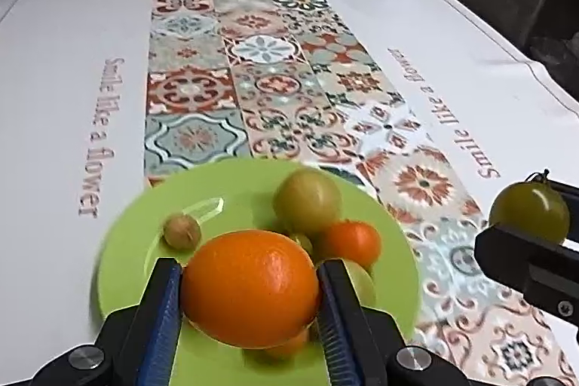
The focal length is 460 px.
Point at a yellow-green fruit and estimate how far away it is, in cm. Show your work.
Position in the image: (307, 200)
Endpoints: (277, 220), (336, 183)
Size in pixels = sqrt((336 - 277)**2 + (220 - 183)**2) = 70 px
Actual size ~ 4.9 cm
Depth = focal length * actual size / size in pixels = 460 * 4.9 / 70 = 32.2 cm
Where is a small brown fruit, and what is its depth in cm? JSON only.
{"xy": [181, 229], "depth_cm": 31.5}
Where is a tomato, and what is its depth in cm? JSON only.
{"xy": [529, 213], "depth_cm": 12.1}
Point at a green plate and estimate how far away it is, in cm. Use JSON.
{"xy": [133, 252], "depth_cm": 31.1}
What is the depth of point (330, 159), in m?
0.423
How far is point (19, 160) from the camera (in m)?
0.406
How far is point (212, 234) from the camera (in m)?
0.339
